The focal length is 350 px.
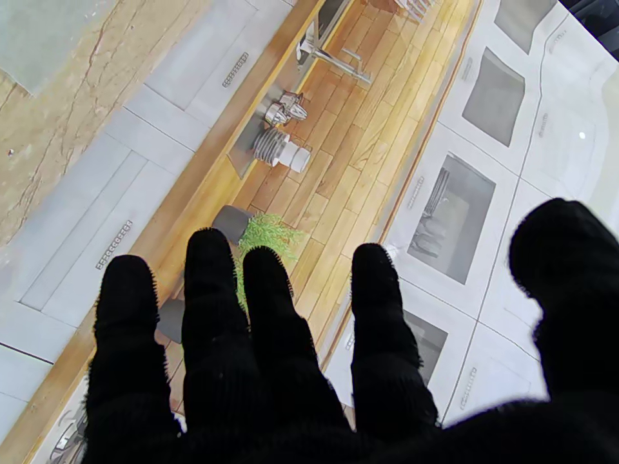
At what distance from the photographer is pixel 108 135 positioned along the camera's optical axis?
0.508 m

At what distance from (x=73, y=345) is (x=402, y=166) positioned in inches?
23.67

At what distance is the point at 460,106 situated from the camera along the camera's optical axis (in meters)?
0.743

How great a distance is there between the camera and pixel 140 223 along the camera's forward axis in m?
0.508

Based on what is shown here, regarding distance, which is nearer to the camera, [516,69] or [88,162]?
[88,162]

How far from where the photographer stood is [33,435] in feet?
1.389

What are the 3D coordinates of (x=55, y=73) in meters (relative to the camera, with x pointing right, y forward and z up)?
(-0.228, 0.302, 0.142)

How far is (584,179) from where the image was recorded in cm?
81.6

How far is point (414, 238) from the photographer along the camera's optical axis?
0.626 metres

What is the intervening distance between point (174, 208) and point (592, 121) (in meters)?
0.984

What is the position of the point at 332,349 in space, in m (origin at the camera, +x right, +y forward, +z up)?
(0.035, 0.555, -0.184)

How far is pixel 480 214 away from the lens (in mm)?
698

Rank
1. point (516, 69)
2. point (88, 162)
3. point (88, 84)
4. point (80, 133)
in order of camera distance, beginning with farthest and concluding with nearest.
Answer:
point (516, 69) → point (88, 162) → point (80, 133) → point (88, 84)

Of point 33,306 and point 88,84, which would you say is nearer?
point 88,84

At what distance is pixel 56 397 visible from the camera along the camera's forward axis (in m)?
0.442

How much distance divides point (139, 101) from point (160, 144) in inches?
2.94

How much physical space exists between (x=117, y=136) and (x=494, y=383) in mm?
719

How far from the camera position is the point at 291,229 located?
0.577m

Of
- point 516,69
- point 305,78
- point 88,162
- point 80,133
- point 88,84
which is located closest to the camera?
point 88,84

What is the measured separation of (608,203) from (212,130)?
2.887ft

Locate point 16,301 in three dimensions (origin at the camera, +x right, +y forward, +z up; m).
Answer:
(-0.377, 0.432, -0.089)

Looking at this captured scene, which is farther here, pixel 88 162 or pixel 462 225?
pixel 462 225

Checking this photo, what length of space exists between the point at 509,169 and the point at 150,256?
0.713 m
